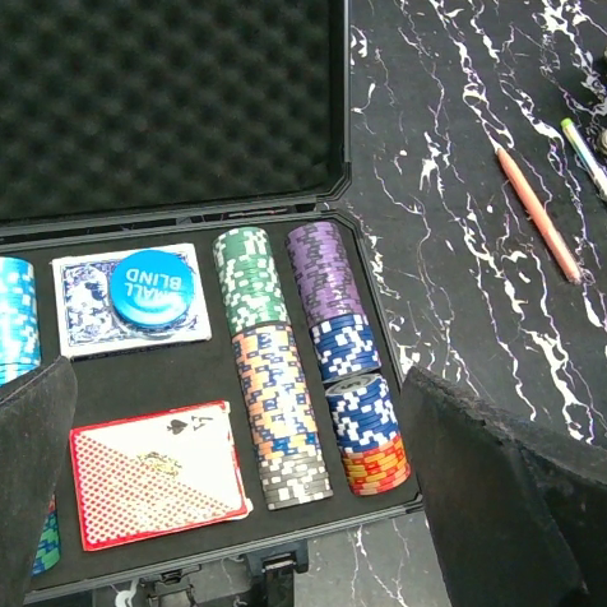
Question: How far does the TCP still need to travel forward to reach the level of the orange pen at (561, 254)?
(A) 25.5 centimetres (B) 14.5 centimetres (C) 4.7 centimetres (D) 8.3 centimetres
Answer: A

Question: Does the orange pen at (561, 254) appear on the right-hand side relative to the gripper?
(A) Yes (B) No
Answer: A

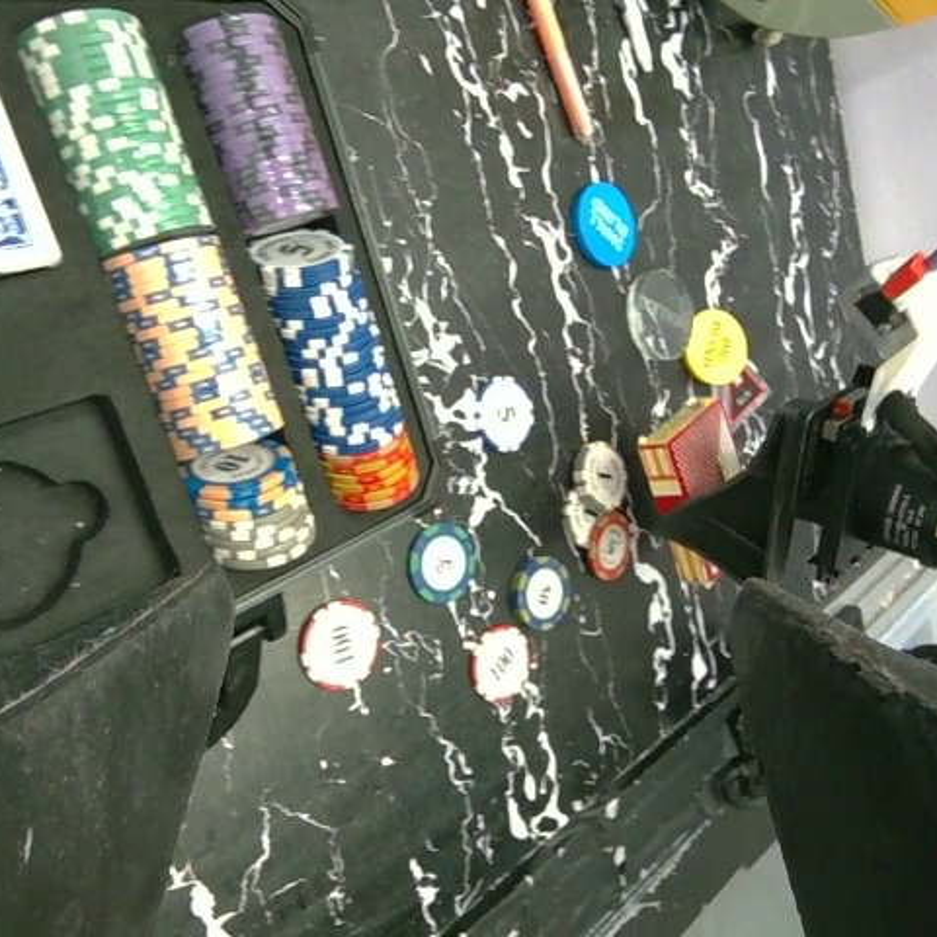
Question: How far does the TCP still need to travel forward to reach the level of the orange pen at (561, 57)?
(A) 85.0 centimetres (B) 40.0 centimetres (C) 18.8 centimetres
Answer: B

Question: Does the orange pen at (561, 57) appear on the right-hand side relative to the gripper?
(A) No (B) Yes
Answer: B

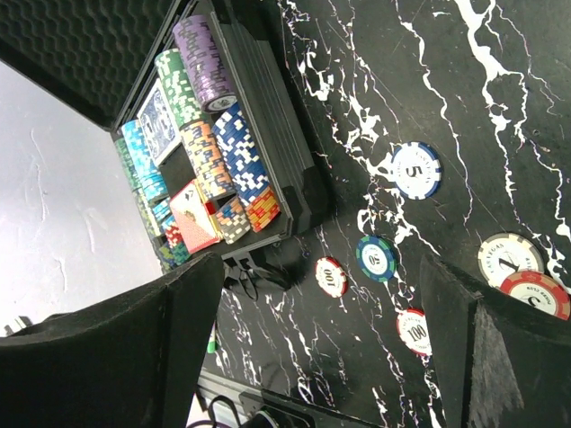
Question: How far does the TCP still need to travel forward to reach the level of the black case at (80, 43)?
(A) 34.5 centimetres (B) 55.5 centimetres (C) 21.5 centimetres
Answer: A

Question: Does the black case at (80, 43) appear on the right-hand side relative to the gripper?
(A) Yes (B) No
Answer: B

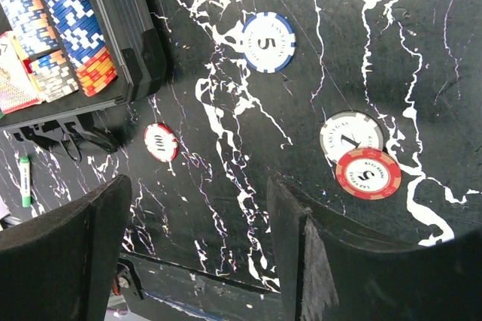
Question: How far does the TCP still need to travel forward to reach the level of the white chip at (161, 142)?
(A) 5.9 centimetres (B) 12.3 centimetres (C) 1.4 centimetres (D) 2.9 centimetres
Answer: B

Question: Does the white chip at (161, 142) appear on the right-hand side relative to the gripper?
(A) Yes (B) No
Answer: B

